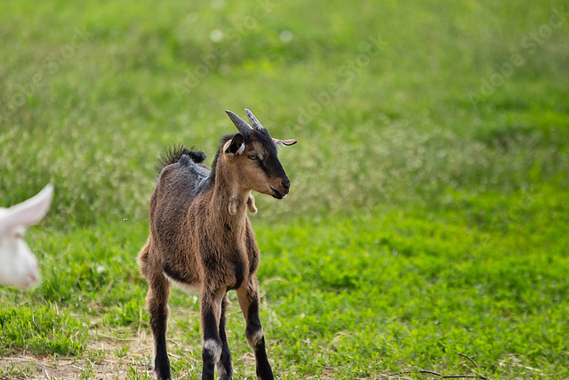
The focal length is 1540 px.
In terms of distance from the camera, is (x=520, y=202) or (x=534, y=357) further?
(x=520, y=202)

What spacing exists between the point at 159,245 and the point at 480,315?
3.89 m

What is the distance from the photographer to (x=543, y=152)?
2207 cm

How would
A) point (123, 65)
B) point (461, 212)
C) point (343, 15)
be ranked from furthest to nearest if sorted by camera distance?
point (343, 15) → point (123, 65) → point (461, 212)

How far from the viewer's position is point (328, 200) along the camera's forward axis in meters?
19.1

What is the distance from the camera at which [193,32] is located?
2768 cm

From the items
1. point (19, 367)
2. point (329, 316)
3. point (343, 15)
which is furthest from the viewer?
point (343, 15)

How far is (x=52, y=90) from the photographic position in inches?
883

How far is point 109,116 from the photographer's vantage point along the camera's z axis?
21.7 metres

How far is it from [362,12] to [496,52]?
4.05 m

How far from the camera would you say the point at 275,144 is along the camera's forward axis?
33.6 ft

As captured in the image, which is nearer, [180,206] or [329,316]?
[180,206]

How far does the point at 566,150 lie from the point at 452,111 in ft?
8.86

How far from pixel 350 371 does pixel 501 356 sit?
5.21ft

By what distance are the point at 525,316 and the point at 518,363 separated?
191 cm

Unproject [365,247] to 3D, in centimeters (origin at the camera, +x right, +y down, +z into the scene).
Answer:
(88, 62, 1662)

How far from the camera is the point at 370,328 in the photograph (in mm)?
13112

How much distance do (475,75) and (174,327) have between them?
1458 cm

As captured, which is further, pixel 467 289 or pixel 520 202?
pixel 520 202

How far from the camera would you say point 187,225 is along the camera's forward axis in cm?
1086

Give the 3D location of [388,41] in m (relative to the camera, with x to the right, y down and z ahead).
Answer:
(1.97, -2.80, 29.17)

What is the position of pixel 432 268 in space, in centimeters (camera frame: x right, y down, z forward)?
(152, 80, 1576)

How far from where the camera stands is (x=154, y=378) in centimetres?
1108
